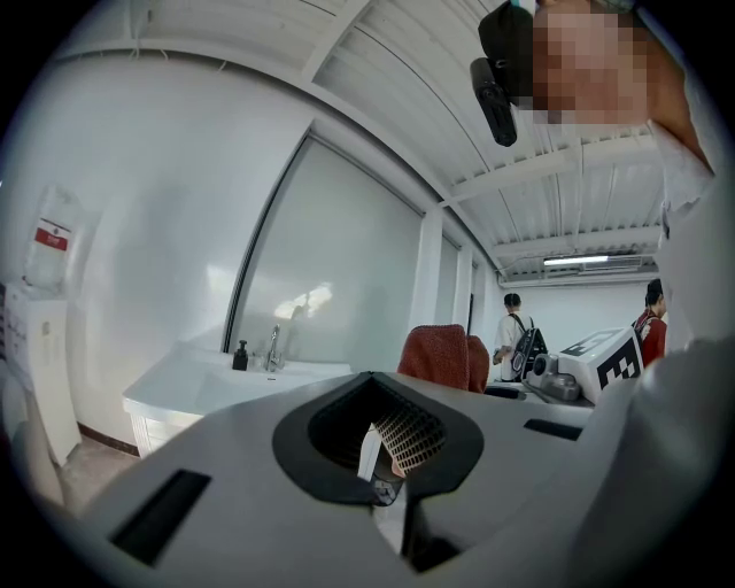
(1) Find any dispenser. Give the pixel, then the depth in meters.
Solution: (240,357), 0.69 metres
